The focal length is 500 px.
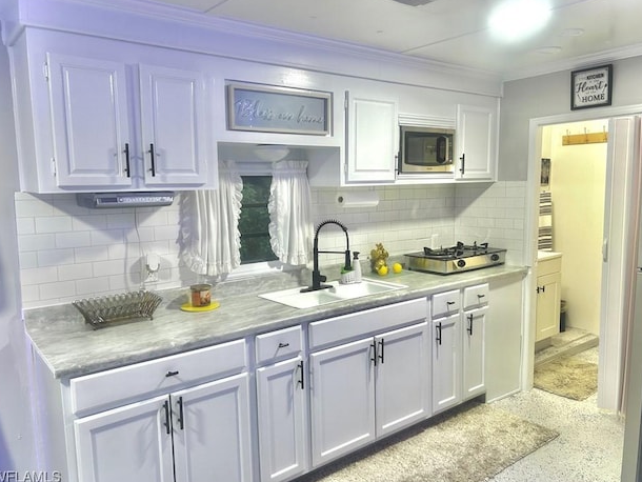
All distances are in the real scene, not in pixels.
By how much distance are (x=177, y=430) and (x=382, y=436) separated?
1345mm

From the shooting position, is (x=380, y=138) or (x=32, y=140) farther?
(x=380, y=138)

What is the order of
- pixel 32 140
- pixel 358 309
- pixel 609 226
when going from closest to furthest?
pixel 32 140, pixel 358 309, pixel 609 226

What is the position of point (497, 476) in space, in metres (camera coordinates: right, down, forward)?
(0.97, 1.30, 2.76)

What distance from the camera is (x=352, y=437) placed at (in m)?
2.85

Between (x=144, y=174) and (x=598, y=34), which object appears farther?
(x=598, y=34)

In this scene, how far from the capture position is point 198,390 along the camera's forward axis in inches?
87.1

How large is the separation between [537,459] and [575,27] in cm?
243

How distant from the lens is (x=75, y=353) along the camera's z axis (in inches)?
77.5

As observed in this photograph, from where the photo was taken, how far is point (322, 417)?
2.70 metres

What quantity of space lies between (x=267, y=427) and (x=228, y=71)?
5.92 ft

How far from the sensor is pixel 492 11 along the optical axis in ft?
7.83

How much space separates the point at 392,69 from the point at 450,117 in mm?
648

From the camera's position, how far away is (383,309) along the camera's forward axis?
2.92 meters

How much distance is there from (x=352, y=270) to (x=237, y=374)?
4.05 ft

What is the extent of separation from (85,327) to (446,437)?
2261mm

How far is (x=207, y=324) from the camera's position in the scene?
7.78ft

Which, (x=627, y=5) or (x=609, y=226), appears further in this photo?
(x=609, y=226)

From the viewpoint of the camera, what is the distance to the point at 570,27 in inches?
105

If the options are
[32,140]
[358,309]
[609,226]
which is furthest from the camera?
[609,226]

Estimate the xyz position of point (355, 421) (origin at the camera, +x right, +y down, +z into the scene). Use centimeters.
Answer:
(20, 103, 285)

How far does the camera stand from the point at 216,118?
2493 millimetres

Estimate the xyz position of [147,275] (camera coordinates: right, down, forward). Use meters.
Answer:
(-0.94, 0.19, 2.69)
